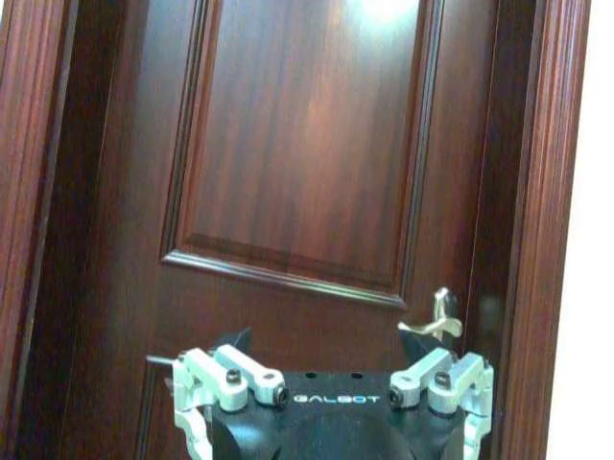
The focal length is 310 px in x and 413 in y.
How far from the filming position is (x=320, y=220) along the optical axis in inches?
21.87

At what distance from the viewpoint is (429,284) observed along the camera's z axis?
57.3 centimetres

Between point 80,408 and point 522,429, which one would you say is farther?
point 80,408

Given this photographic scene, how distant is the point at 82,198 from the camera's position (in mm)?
477

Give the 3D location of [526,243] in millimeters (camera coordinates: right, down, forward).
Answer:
(335, 11, 481)

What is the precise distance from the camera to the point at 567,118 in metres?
0.486

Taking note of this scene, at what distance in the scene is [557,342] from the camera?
496 millimetres

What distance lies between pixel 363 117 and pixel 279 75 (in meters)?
0.160

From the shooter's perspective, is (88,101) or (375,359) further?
(375,359)

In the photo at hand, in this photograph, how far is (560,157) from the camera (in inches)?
19.05

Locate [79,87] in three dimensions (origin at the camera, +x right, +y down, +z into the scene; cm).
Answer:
(-32.7, -15.7, 44.3)

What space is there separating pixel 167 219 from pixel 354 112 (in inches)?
13.94

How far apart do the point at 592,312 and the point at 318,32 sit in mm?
579

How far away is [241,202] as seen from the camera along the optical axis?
0.540 m

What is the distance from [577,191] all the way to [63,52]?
0.784 meters

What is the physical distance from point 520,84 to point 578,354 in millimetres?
342

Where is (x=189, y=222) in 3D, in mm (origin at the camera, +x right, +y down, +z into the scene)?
(-202, -15, 528)

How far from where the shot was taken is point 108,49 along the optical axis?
0.496 meters

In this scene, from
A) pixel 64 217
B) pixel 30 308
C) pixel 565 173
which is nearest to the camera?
pixel 30 308

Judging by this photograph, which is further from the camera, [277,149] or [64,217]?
[277,149]

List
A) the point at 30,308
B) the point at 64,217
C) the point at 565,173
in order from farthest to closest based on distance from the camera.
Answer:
1. the point at 565,173
2. the point at 64,217
3. the point at 30,308

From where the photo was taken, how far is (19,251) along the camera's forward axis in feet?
1.315

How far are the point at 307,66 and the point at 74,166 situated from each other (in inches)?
15.14
